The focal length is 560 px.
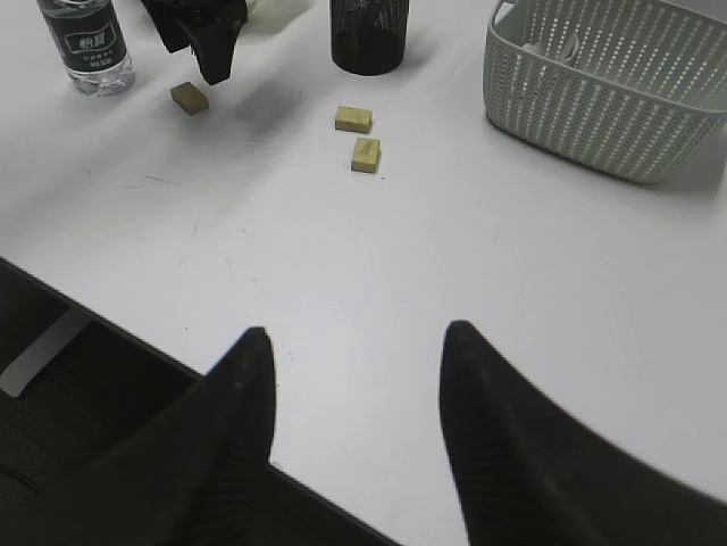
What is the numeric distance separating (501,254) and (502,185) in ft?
0.244

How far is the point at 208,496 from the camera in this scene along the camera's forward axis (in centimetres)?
7.1

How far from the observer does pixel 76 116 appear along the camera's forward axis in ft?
1.684

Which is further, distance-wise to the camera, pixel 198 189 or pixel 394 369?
pixel 198 189

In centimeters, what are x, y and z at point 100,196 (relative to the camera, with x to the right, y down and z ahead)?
(-21.5, -4.5, 45.5)

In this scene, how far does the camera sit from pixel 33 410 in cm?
113.7

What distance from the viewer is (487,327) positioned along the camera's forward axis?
0.387m

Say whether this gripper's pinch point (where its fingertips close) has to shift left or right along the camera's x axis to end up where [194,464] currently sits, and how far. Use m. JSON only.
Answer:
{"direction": "left", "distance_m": 0.020}

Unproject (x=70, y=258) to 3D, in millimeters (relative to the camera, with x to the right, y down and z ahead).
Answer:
(-218, 5, 417)

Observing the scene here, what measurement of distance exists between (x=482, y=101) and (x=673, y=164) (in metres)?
0.180

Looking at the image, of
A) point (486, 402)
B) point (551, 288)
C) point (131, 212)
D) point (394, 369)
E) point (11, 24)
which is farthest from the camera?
point (11, 24)

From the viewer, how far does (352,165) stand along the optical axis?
0.477 meters

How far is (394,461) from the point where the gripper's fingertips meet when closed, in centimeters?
23.1

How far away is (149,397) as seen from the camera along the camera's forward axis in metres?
1.151

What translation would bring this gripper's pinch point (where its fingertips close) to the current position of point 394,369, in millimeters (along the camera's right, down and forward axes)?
(20, 51, 244)

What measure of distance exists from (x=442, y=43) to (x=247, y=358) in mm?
569

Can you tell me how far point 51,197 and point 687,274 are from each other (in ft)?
1.632

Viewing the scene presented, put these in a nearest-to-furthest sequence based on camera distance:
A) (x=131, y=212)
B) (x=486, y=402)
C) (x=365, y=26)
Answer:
(x=486, y=402), (x=131, y=212), (x=365, y=26)

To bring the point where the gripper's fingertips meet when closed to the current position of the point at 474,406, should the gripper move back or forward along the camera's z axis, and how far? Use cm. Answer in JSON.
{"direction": "back", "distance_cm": 2.5}

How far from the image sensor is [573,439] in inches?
3.05

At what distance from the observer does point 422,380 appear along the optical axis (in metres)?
0.361

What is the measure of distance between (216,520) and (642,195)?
1.558ft

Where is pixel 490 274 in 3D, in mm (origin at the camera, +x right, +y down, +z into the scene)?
(92, 17, 415)

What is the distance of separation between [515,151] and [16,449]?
3.624ft

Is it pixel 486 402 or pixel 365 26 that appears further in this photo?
pixel 365 26

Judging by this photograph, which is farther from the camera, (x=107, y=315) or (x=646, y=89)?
(x=646, y=89)

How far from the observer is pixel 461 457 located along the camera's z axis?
106 mm
